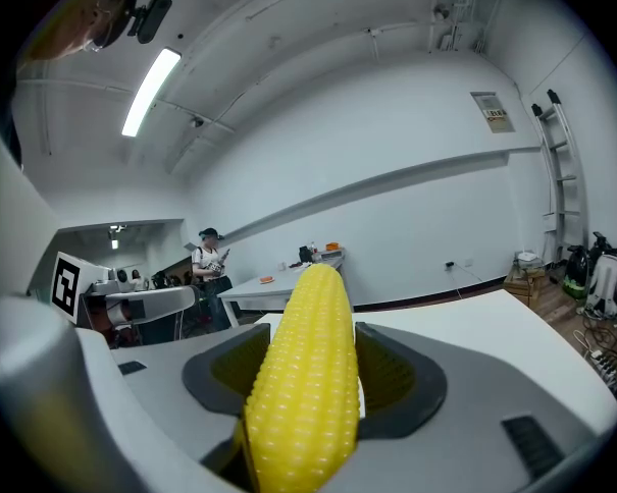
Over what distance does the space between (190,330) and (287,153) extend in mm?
3190

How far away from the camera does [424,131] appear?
1091 millimetres

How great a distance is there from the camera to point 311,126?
153.7cm

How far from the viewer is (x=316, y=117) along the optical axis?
149.3 cm

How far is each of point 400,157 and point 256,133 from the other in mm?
1885

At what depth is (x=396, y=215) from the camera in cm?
146.4

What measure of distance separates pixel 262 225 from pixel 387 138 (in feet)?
6.150

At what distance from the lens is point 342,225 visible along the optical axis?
5.623 ft

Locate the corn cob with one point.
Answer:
(302, 395)

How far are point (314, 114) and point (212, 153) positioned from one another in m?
1.938

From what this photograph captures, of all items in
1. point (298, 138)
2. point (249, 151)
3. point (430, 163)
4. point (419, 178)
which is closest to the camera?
point (430, 163)

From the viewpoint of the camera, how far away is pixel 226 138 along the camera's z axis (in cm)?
207.8

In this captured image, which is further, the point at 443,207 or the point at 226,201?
the point at 226,201

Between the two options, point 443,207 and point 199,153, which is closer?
point 443,207

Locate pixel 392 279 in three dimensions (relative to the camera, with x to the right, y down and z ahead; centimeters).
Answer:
(93.8, 37.4, 158.4)

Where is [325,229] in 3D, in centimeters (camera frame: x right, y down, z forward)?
(20.4, -19.9, 179.6)

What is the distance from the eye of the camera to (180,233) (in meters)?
2.890

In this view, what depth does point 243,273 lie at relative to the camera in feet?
8.177
